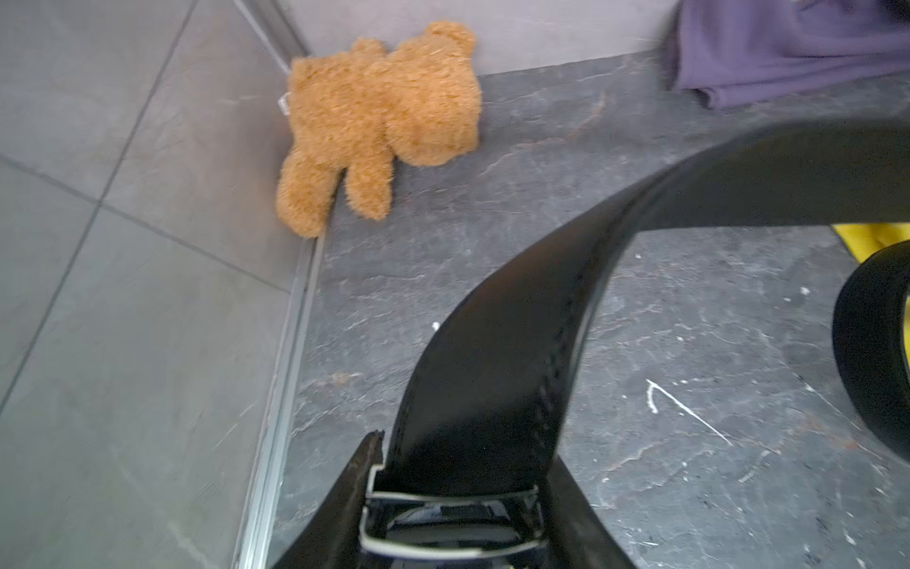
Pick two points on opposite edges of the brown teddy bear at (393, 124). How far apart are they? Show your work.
True size ≈ 21.8 cm
Endpoints: (292, 147), (480, 105)
Apparent size = √((480 − 292)² + (147 − 105)²) = 193 px
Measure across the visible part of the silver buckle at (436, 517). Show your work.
True size ≈ 4.2 cm
Endpoints: (363, 507), (543, 532)
Apparent size = √((543 − 363)² + (532 − 507)²) = 182 px
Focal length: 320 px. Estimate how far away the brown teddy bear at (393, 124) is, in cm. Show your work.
Depth = focal length × true size / apparent size = 320 × 21.8 / 193 = 36.1 cm
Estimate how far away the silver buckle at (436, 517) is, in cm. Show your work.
Depth = focal length × true size / apparent size = 320 × 4.2 / 182 = 7.4 cm
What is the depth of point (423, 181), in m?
0.40
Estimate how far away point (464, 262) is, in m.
0.35
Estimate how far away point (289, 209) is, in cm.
40.3
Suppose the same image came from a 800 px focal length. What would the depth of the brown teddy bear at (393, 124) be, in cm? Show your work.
Depth = focal length × true size / apparent size = 800 × 21.8 / 193 = 90.4 cm
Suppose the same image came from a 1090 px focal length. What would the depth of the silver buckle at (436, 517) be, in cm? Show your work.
Depth = focal length × true size / apparent size = 1090 × 4.2 / 182 = 25.2 cm
